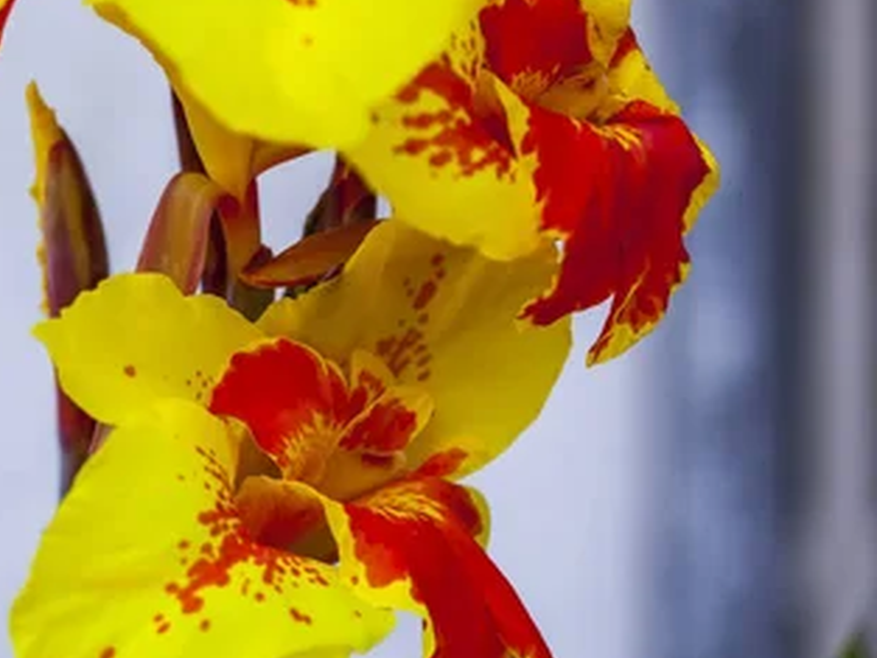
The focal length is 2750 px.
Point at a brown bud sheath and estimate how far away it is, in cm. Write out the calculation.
Pixel: (65, 256)
Edges: (35, 82), (68, 488)
Size in pixels = sqrt((68 - 35)^2 + (488 - 82)^2) = 407 px
True size ≈ 6.7 cm
Depth = focal length * true size / size in pixels = 2750 * 6.7 / 407 = 45.3 cm
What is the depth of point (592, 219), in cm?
40.7
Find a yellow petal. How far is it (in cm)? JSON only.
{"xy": [169, 595], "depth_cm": 39.9}
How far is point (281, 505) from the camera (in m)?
0.436
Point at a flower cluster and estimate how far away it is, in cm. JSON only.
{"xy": [410, 113], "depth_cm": 39.9}
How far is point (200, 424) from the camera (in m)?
0.426
